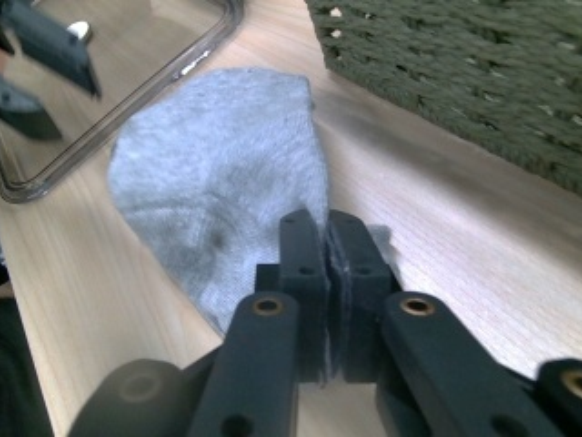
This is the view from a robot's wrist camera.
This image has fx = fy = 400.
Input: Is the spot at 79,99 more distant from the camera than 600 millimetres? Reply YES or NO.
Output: NO
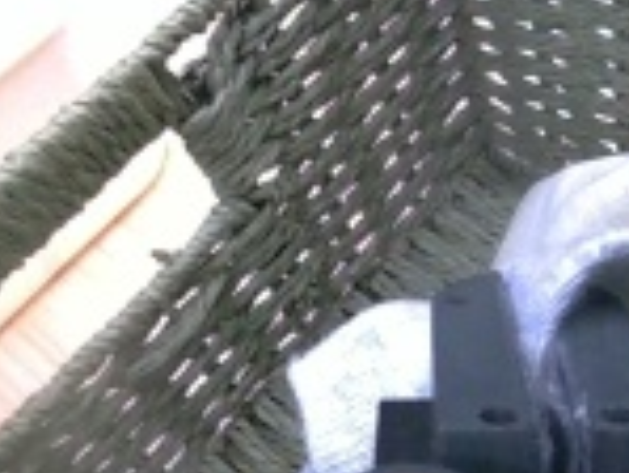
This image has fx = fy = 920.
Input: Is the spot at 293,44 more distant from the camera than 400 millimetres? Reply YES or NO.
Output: NO
